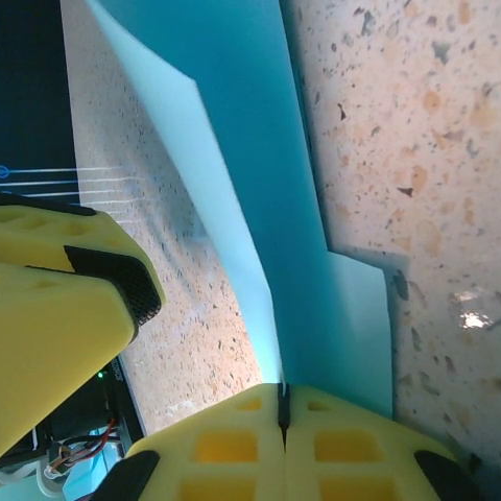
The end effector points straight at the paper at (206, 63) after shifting 1 in to the left and 3 in up.
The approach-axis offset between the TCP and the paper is 2 in.
